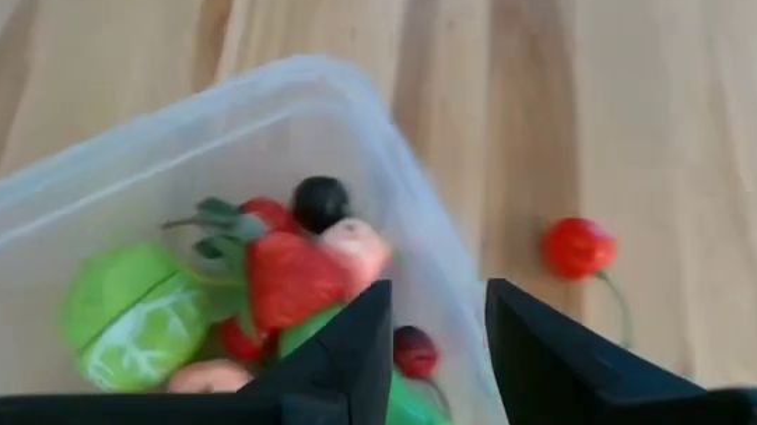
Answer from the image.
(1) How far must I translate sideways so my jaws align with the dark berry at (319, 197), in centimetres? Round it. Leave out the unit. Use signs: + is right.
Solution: -4
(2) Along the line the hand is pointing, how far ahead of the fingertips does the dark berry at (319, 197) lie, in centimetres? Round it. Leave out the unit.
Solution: 7
